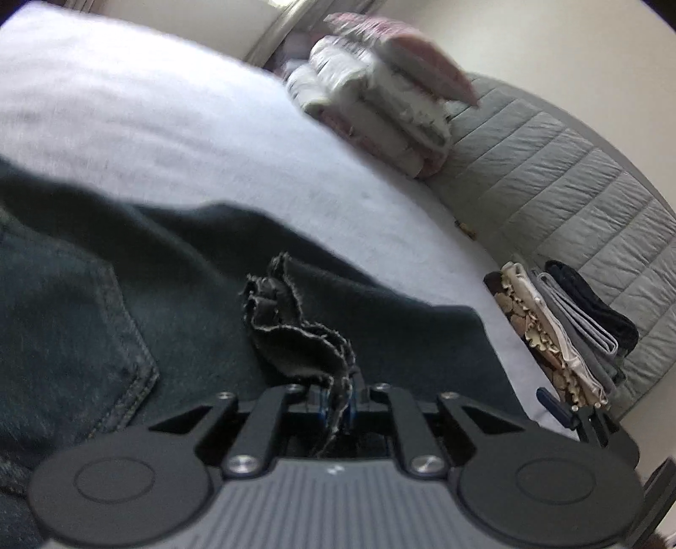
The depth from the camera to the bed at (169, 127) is 279 mm.
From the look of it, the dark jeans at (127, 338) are 108 mm from the camera.
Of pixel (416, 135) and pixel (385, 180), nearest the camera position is pixel (385, 180).
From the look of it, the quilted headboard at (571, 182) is 753 mm from the camera.
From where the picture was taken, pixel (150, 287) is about 132 mm away.
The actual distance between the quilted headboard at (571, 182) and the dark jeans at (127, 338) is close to 1126 mm.
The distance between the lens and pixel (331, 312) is 174 mm.
